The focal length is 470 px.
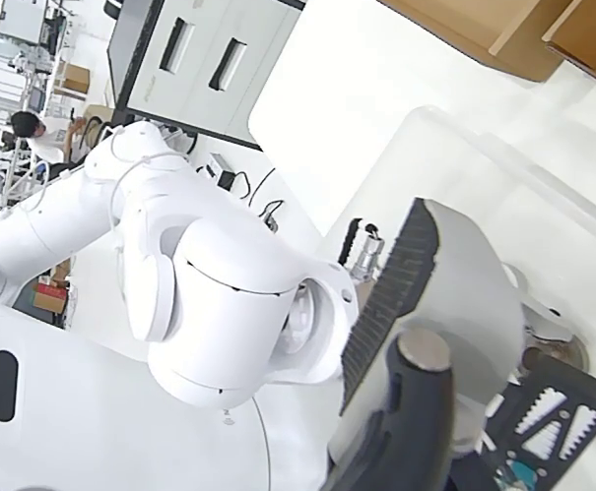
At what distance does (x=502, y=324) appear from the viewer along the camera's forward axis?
0.087 meters

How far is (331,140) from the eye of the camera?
0.692 metres

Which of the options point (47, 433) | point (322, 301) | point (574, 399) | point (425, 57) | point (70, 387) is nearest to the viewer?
point (574, 399)

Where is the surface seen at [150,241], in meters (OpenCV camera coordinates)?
(-0.098, -0.001, 0.293)

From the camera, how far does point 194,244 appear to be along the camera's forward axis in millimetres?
261

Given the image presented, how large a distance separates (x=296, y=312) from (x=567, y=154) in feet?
0.941

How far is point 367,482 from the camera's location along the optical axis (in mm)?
66

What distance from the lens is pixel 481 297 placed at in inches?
3.48

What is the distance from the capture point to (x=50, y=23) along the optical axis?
327.0 cm

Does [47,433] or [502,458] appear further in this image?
[47,433]

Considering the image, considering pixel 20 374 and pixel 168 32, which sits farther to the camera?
pixel 168 32

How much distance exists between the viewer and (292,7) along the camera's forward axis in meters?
1.045

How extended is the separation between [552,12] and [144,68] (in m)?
0.794

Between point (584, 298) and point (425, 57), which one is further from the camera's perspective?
point (425, 57)

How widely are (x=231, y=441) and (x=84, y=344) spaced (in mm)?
176

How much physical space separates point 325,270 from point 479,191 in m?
0.262

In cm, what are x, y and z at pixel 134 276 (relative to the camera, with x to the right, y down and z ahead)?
(-10.1, 2.1, 27.4)

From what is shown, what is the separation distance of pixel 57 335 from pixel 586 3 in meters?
0.528

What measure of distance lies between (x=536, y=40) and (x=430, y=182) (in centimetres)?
16.8

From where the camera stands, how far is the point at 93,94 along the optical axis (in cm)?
334.0

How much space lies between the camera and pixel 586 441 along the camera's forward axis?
0.255 m

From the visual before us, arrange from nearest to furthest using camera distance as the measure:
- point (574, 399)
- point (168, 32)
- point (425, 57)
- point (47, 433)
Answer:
point (574, 399), point (47, 433), point (425, 57), point (168, 32)

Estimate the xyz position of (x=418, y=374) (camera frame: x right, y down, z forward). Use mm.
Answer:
(17, 20, 78)
